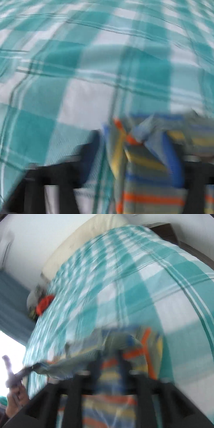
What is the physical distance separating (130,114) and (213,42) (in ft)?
1.49

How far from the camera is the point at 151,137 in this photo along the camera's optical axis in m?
0.17

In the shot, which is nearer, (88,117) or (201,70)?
(88,117)

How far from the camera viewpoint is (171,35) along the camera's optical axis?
0.29 metres

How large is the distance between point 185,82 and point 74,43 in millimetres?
232

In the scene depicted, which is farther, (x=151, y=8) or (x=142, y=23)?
(x=151, y=8)

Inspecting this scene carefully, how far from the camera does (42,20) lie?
0.29 m

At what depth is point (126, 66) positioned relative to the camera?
0.22 metres

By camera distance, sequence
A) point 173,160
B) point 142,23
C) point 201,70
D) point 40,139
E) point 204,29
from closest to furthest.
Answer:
1. point 173,160
2. point 40,139
3. point 201,70
4. point 142,23
5. point 204,29

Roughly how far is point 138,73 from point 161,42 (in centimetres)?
12.7

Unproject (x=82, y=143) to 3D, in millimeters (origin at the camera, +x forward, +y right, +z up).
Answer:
(170, -34, -48)

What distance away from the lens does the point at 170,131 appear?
0.587 ft

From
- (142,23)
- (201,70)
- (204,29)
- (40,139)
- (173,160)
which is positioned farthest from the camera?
(204,29)

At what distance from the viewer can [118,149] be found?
162 mm

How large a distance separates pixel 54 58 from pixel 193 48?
33.8 centimetres

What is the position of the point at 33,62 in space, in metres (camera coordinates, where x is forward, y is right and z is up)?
(0.216, -0.144, 0.080)

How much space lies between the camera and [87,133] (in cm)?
17.7

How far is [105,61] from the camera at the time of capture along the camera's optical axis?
222 mm

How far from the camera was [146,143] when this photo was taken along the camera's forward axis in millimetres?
168

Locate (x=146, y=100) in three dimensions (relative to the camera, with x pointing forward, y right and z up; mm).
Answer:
(200, 61, 10)

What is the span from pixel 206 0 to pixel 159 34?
91.5 centimetres

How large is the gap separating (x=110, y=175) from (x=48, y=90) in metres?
0.15

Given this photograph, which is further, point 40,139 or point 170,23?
point 170,23
